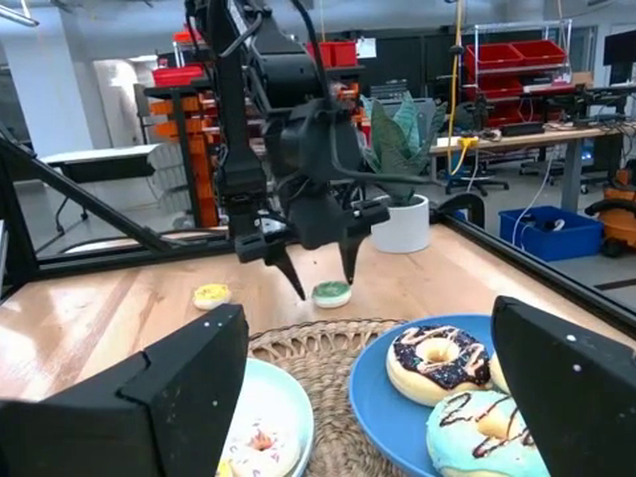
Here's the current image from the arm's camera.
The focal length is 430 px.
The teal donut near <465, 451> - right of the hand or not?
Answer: yes
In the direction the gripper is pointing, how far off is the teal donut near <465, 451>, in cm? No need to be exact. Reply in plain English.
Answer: Projected onto the approach axis, the distance from the fingertips to the teal donut near <465, 451> comes to 9 cm.
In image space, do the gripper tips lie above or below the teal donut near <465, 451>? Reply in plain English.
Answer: In the camera image, the gripper tips are above the teal donut near <465, 451>.
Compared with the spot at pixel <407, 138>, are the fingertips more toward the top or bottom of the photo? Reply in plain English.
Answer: The fingertips are closer to the bottom edge than the spot at pixel <407, 138>.
